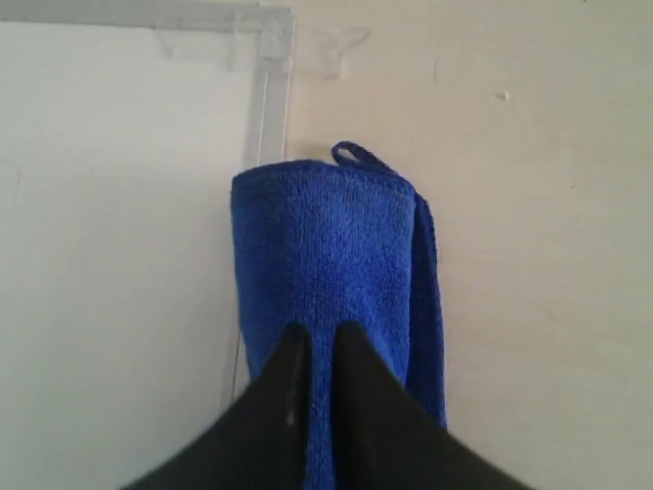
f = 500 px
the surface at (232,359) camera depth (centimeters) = 18.9
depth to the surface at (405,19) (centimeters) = 23.4
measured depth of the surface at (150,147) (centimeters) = 21.3
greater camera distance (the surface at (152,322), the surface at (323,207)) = surface at (152,322)
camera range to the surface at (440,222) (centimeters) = 20.5
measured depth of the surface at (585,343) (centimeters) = 19.1
